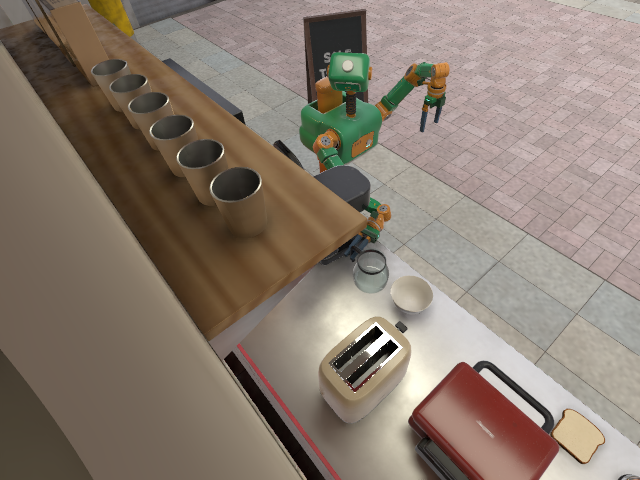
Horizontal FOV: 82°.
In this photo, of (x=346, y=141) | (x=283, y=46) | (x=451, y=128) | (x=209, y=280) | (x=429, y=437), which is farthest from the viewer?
(x=283, y=46)

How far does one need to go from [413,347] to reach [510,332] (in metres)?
1.197

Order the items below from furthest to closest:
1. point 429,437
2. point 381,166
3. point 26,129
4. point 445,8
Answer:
point 445,8
point 381,166
point 429,437
point 26,129

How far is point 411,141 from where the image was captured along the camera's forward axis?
324.6 centimetres

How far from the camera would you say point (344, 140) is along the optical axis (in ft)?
5.127

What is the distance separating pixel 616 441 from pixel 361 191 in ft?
3.329

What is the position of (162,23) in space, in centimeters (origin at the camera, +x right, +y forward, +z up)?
(-224.8, 526.6, 309.0)

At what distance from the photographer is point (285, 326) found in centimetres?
128.4

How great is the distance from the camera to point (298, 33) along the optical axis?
4786 mm

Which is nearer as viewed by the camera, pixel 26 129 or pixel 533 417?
pixel 26 129

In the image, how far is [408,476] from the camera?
98.9 cm

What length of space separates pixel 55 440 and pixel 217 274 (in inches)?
19.00

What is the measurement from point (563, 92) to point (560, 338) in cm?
269.9

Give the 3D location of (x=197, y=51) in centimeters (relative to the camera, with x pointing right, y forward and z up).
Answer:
(-153.7, 462.8, 236.5)

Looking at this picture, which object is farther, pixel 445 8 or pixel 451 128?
pixel 445 8

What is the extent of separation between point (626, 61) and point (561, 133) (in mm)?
1628

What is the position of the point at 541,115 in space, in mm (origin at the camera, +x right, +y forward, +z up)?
(2024, 3372, 1138)

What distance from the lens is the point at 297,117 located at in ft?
11.755

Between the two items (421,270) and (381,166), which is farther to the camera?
(381,166)

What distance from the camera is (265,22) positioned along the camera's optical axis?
5072 mm

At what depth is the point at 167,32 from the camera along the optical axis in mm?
5055

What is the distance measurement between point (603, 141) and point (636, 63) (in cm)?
155.3

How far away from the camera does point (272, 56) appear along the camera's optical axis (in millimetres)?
4422
